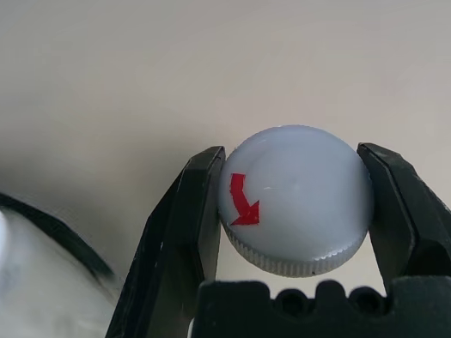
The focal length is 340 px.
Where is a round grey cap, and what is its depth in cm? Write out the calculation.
Pixel: (294, 198)
Edges: (218, 201), (372, 201)
Size in pixels = 372 - 218 = 154 px
Physical size ≈ 4.9 cm
Distance from the camera = focal length × physical size / size in pixels = 340 × 4.9 / 154 = 10.8 cm
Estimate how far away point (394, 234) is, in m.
0.09
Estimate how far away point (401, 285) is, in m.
0.06
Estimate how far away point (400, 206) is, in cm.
8.9
